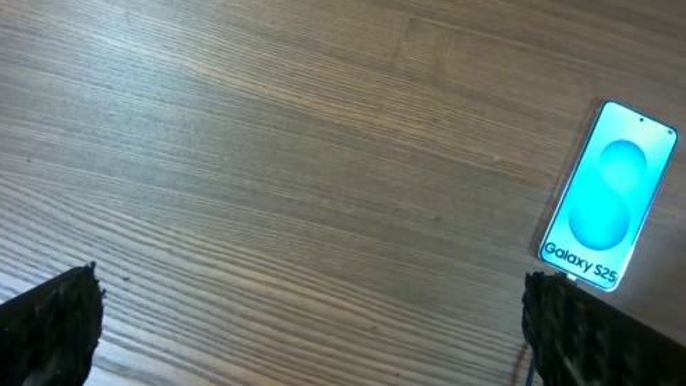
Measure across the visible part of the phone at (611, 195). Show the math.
Physical span ≈ 7.1 cm
Endpoints: (569, 178), (647, 211)
Span in the image = √((647 − 569)² + (211 − 178)²) = 85 px
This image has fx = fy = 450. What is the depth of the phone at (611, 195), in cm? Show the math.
Distance from the camera = focal length × physical span / span in the image = 450 × 7.1 / 85 = 37.6 cm
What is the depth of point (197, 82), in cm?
37.0
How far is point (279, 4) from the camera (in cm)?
37.6
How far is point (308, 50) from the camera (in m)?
0.375
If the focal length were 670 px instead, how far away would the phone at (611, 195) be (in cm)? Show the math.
Distance from the camera = focal length × physical span / span in the image = 670 × 7.1 / 85 = 56.0 cm
